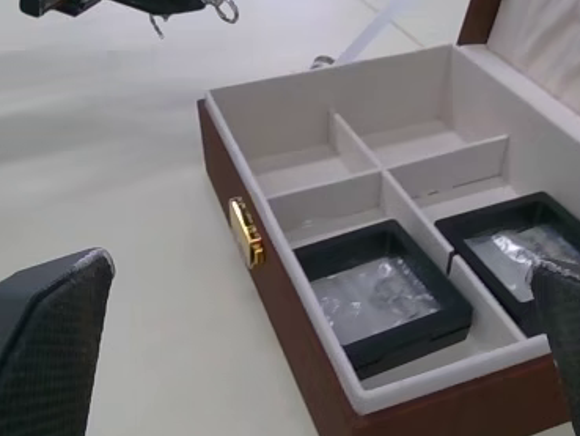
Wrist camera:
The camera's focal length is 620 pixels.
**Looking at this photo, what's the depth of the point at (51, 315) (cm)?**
7.5

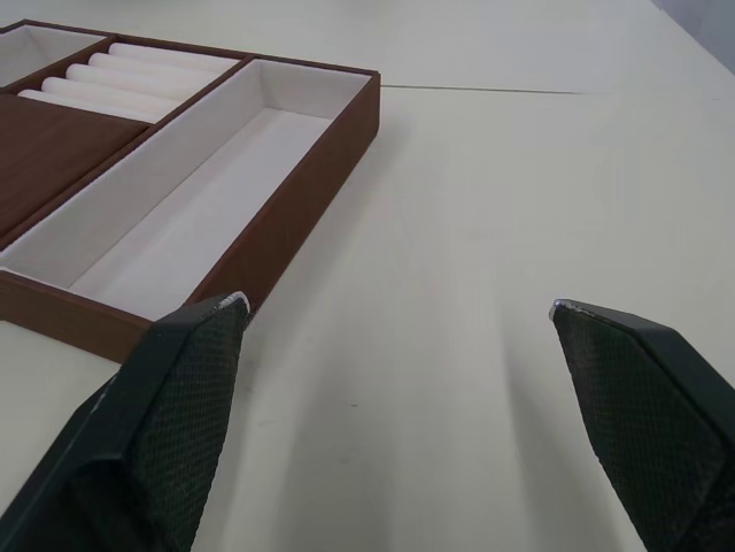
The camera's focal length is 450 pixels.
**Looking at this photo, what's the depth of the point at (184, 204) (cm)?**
18.2

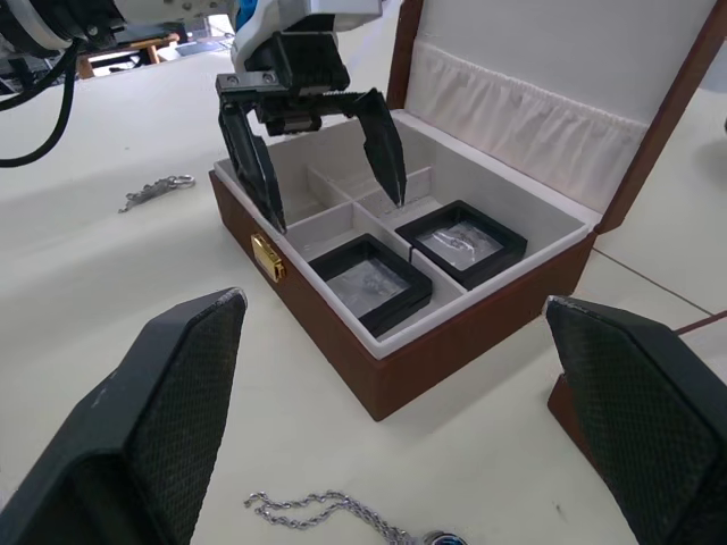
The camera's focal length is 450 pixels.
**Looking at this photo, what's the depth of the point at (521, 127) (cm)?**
32.5

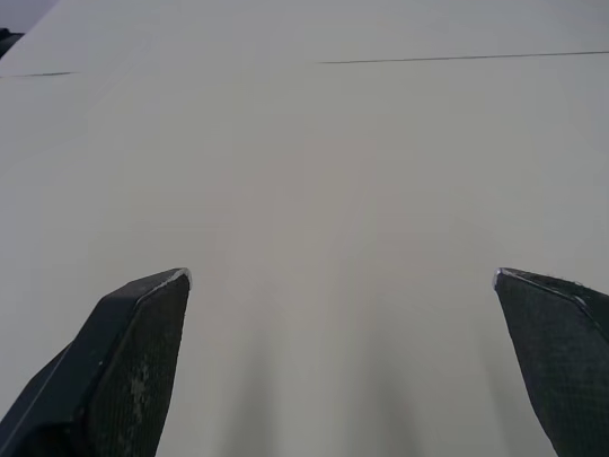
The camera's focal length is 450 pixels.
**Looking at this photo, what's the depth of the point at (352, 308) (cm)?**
16.4

